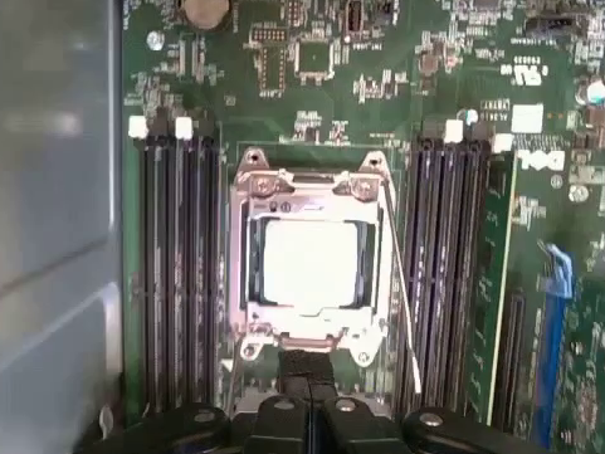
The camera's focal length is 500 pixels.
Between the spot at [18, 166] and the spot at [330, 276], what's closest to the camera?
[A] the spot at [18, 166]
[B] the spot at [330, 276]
[A] the spot at [18, 166]

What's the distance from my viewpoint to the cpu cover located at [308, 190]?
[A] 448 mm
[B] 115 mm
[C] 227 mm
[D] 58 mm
[C] 227 mm

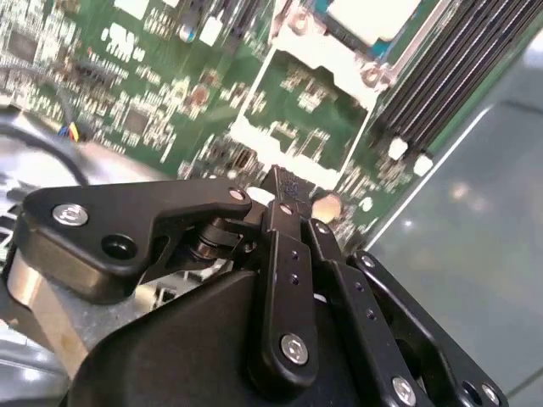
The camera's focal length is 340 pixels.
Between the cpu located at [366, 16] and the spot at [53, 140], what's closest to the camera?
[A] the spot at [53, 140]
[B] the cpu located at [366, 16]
[B] the cpu located at [366, 16]

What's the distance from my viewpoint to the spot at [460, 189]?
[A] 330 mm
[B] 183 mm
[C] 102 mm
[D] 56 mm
[B] 183 mm

